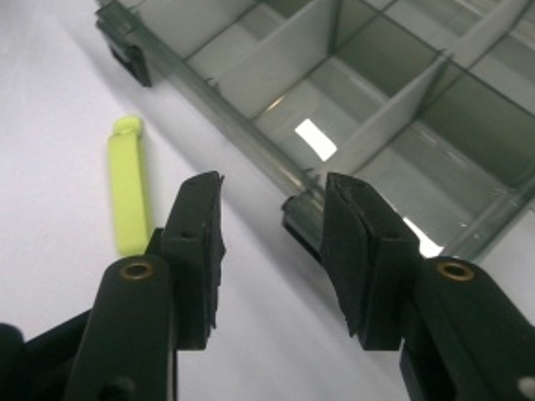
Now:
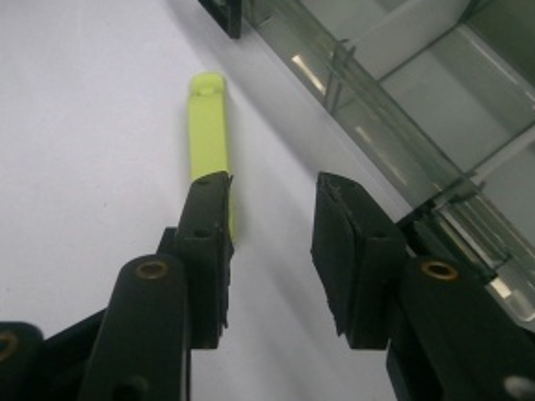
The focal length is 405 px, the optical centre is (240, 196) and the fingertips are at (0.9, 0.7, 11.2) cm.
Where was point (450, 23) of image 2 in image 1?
[318, 53]
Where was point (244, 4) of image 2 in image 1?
[148, 59]
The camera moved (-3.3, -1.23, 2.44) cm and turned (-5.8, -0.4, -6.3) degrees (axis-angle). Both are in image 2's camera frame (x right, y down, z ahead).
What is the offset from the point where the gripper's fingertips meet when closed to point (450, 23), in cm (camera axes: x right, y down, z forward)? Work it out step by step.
In image 1: (318, 53)
Lens distortion: small
With the camera's turn undone = (318, 53) rotated by (5.8, 0.4, 6.3) degrees = (342, 15)
Parallax in x = 342 − 450 = -108 px
Pixels from centre = 342 − 240 = 102 px
Depth = (focal length × move right − pixels from centre × move ahead) ÷ parallax = (405 × (-3.3) − 102 × 2.44) ÷ (-108) = (-1336.5 − 248.88) ÷ (-108) = -1585.38 ÷ (-108) = 14.7 cm
Right of the camera = (x − centre x) × depth ÷ focal length = (450 − 240) × 14.7 ÷ 405 = 7.6 cm
Down from the camera = (y − centre y) × depth ÷ focal length = (23 − 196) × 14.7 ÷ 405 = -6.3 cm
Offset = (right, down, depth) − fingertips = (7.6, -6.3, 14.7) − (0.9, 0.7, 11.2) = (6.7, -7.0, 3.5) cm
Between the fingers? no
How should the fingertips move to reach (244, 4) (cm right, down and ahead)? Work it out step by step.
In image 1: (148, 59)
Lens distortion: small
With the camera's turn undone = (148, 59) rotated by (5.8, 0.4, 6.3) degrees = (166, 2)
Parallax in x = 166 − 244 = -78 px
Pixels from centre = 166 − 240 = -74 px
Depth = (focal length × move right − pixels from centre × move ahead) ÷ parallax = (405 × (-3.3) − (-74) × 2.44) ÷ (-78) = (-1336.5 − (-180.56)) ÷ (-78) = -1155.94 ÷ (-78) = 14.8 cm
Right of the camera = (x − centre x) × depth ÷ focal length = (244 − 240) × 14.8 ÷ 405 = 0.1 cm
Down from the camera = (y − centre y) × depth ÷ focal length = (4 − 196) × 14.8 ÷ 405 = -7.0 cm
Offset = (right, down, depth) − fingertips = (0.1, -7.0, 14.8) − (0.9, 0.7, 11.2) = (-0.8, -7.7, 3.6) cm
Between the fingers? no
